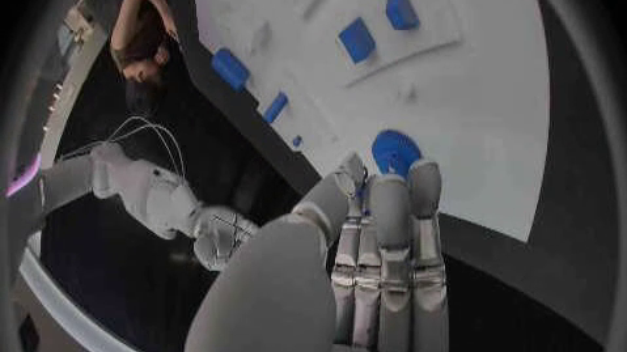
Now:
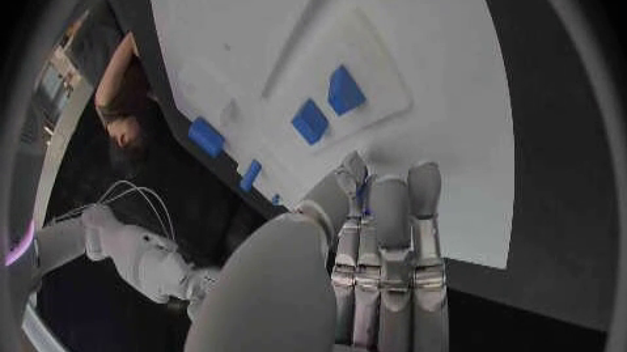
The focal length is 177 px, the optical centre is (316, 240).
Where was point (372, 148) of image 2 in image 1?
[415, 81]
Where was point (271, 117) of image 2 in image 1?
[309, 41]
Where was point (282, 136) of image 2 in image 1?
[317, 64]
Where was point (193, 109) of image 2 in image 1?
[218, 38]
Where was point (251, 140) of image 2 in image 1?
[281, 70]
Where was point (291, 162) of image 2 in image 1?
[321, 96]
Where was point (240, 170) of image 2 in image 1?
[260, 108]
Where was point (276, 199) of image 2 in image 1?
[297, 142]
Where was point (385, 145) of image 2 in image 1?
[429, 80]
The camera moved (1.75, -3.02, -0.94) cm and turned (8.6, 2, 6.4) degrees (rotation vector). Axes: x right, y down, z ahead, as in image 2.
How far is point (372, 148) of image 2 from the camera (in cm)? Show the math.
Match in image 1: (415, 81)
Lens distortion: too large to triangulate
Depth by eye ~ 12.7 cm
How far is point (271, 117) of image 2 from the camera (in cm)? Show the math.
Match in image 1: (309, 41)
Lens distortion: too large to triangulate
Depth by eye ~ 15.9 cm
